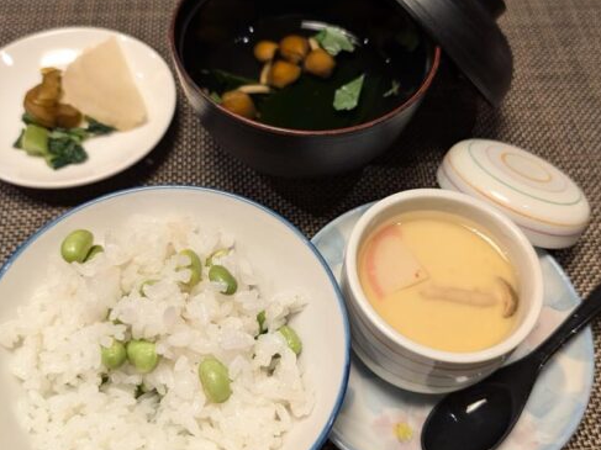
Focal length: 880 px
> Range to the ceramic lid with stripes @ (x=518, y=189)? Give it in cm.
36.6 cm
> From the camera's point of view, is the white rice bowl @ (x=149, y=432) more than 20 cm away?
yes
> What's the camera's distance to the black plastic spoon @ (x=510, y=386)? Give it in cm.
33.3 cm
